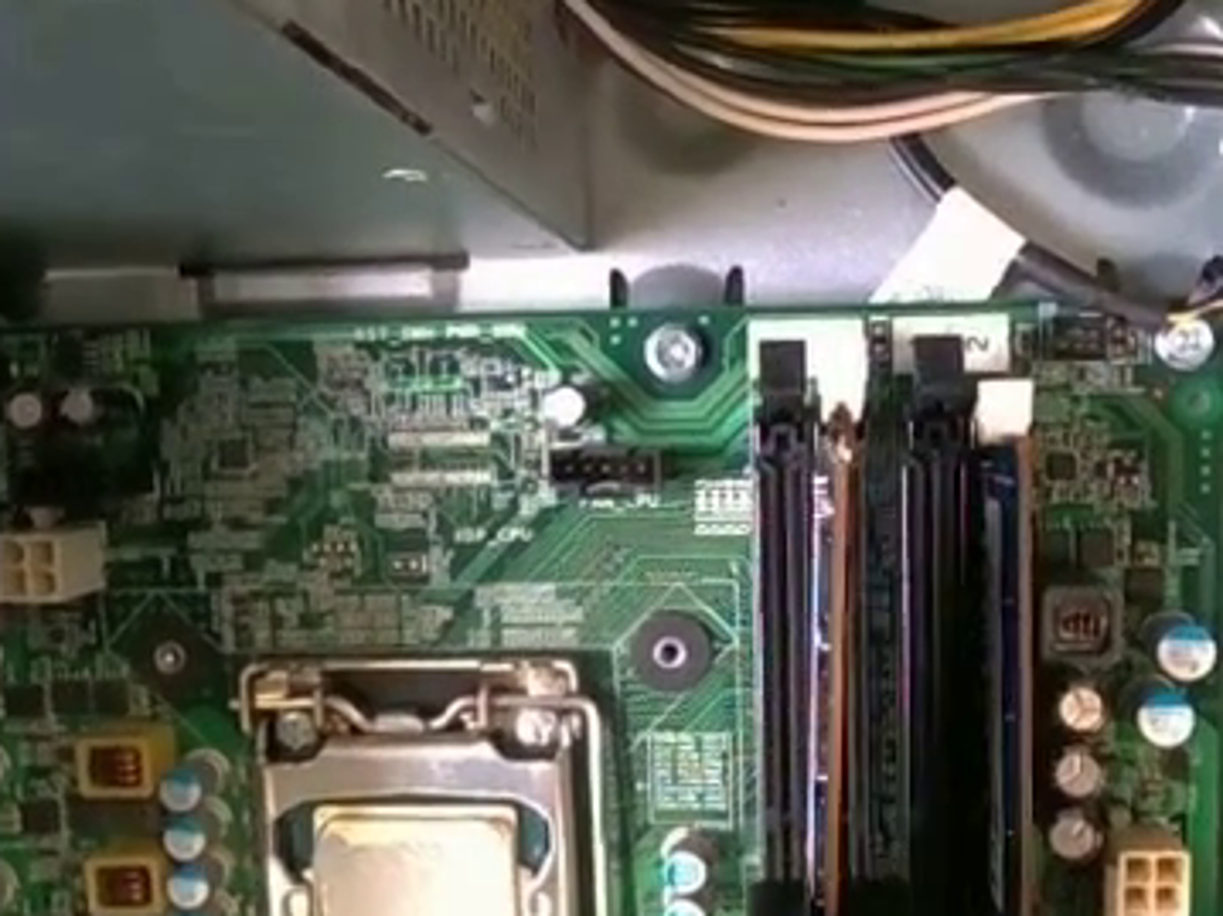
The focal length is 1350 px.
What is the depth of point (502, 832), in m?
0.196
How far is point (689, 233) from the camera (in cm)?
20.1
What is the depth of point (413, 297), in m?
0.199
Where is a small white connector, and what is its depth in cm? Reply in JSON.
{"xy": [42, 570], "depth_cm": 19.1}
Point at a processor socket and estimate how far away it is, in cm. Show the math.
Position in the image: (427, 876)
Opposite edges: (267, 881), (582, 849)
Size in pixels = √((582 - 267)² + (881 - 849)²) = 317 px
Physical size ≈ 4.7 cm
Depth = focal length × physical size / size in pixels = 1350 × 4.7 / 317 = 20.0 cm
